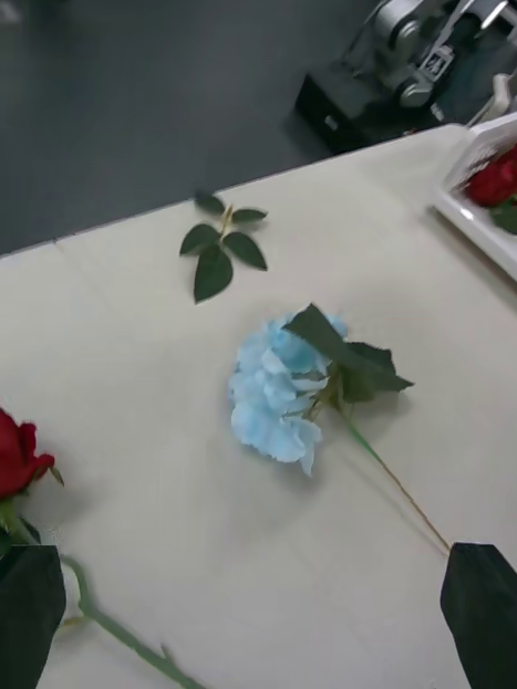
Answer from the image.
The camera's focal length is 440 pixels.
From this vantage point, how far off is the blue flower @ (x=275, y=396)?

The camera is 33.0 cm from the blue flower @ (x=275, y=396).

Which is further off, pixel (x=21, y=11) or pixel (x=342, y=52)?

The farther one is pixel (x=342, y=52).

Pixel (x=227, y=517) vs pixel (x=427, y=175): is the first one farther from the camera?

No.

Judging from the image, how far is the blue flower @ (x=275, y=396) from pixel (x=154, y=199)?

145.7 cm or so.

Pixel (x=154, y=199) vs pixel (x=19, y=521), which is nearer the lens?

Pixel (x=19, y=521) is closer.

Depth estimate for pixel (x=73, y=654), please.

Its depth is about 25.7 cm.

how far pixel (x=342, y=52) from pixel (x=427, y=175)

The distance is about 275.5 cm.

